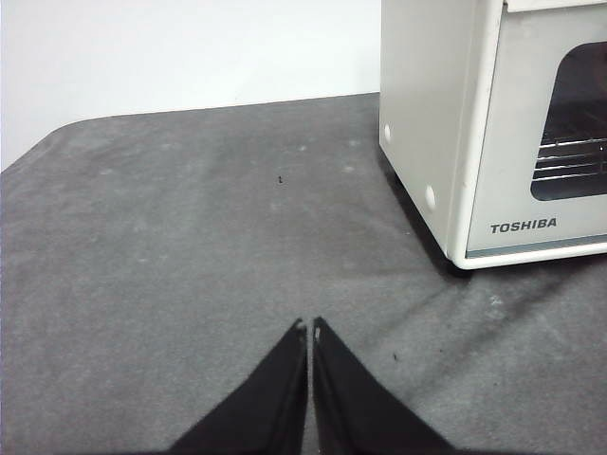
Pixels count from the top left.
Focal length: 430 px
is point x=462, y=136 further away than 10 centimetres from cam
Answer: yes
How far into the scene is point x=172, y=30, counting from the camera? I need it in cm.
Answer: 61.5 centimetres
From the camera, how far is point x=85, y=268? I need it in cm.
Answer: 34.9 centimetres
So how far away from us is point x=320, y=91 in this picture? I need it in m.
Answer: 0.682 metres
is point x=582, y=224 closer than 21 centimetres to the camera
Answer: no
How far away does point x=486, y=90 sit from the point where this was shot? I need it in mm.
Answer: 212 millimetres
